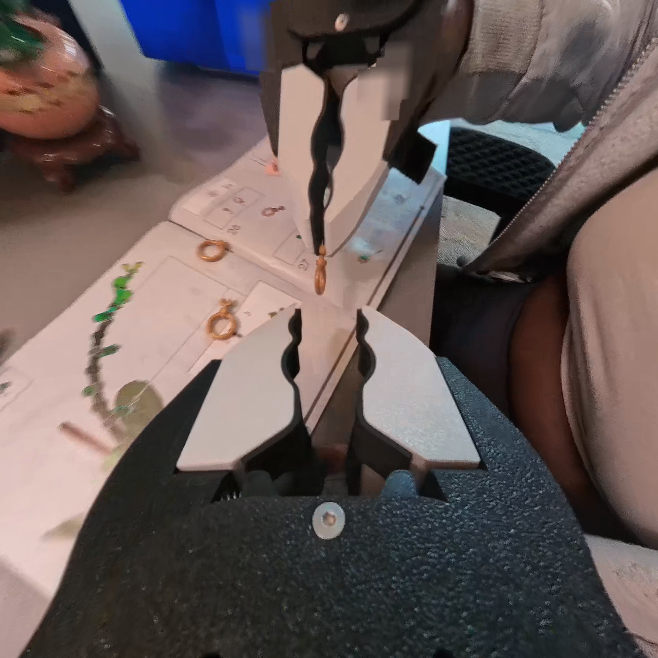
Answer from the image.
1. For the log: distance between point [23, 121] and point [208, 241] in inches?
5.0 inches.
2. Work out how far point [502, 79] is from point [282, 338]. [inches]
9.8 inches.
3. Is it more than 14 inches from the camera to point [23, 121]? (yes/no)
No.
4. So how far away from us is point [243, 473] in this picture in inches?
2.5 inches.
